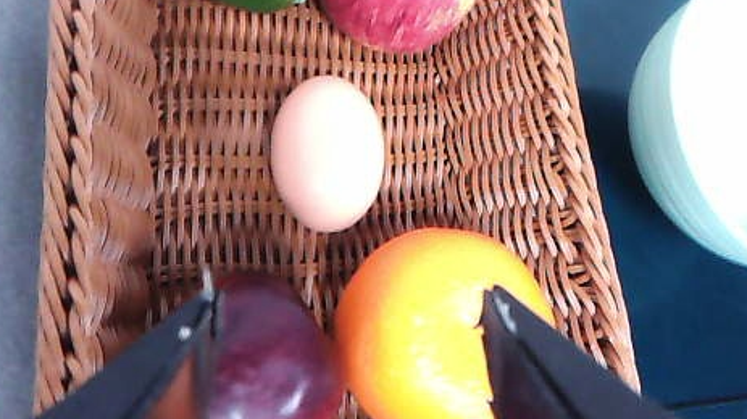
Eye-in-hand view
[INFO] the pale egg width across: 42 mm
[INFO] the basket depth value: 295 mm
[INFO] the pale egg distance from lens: 268 mm
